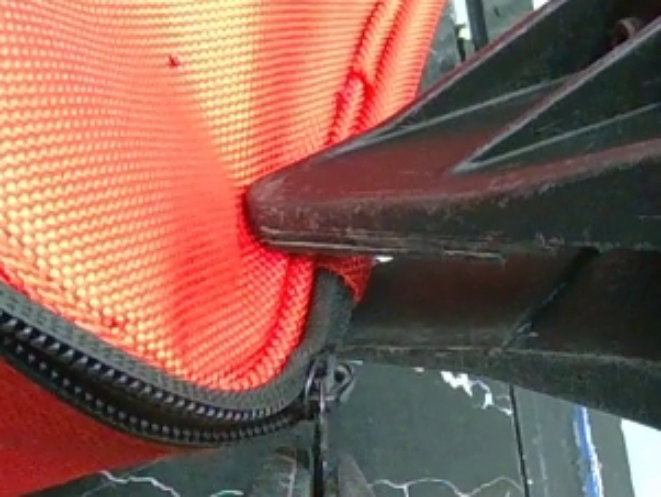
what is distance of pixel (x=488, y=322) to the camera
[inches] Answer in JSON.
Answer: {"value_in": 5.7}
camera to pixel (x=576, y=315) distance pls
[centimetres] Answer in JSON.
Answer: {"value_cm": 14.2}
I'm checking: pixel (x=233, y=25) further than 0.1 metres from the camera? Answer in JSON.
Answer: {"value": true}
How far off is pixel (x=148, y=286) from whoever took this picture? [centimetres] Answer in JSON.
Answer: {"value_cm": 11.1}
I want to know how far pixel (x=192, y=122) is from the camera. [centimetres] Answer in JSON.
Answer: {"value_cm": 14.2}
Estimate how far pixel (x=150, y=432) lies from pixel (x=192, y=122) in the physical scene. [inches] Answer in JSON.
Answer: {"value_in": 2.2}
